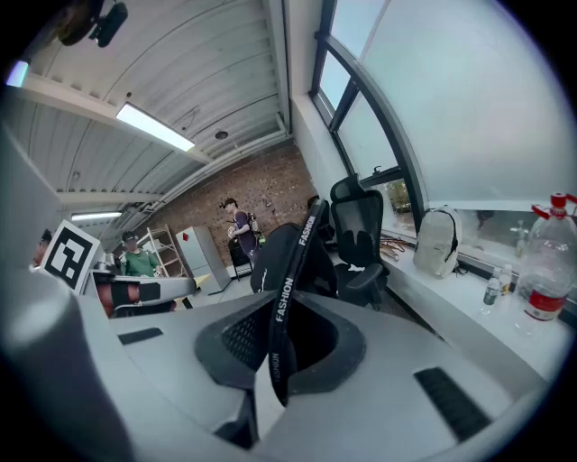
[request] i need the depth for the spot at pixel <160, 214>
(Unit: meters) Leave out the unit.
[reply] 3.11
[request] Could you figure out which of the spot at pixel <262, 106> and the spot at pixel <234, 161> is farther away?
[reply] spot at pixel <234, 161>
[request] need distance the spot at pixel <344, 289> to the spot at pixel <160, 214>
(Unit: meters) Leave out the unit.
[reply] 4.68
[request] Can you tell me which is farther away, the spot at pixel <285, 178> or the spot at pixel <344, 289>?
[reply] spot at pixel <285, 178>
[request] Depth estimate for the spot at pixel <291, 167>, please. (Unit: meters) Leave out the unit.
[reply] 2.75
[request] Checking: how far is the spot at pixel <270, 170> from my camera right now, in meters? Leave out the unit.
[reply] 2.79
[request] Compute the norm of the vector from the spot at pixel <270, 170> to the spot at pixel <234, 161>. (Unit: meters) Leave out the unit.
[reply] 0.83
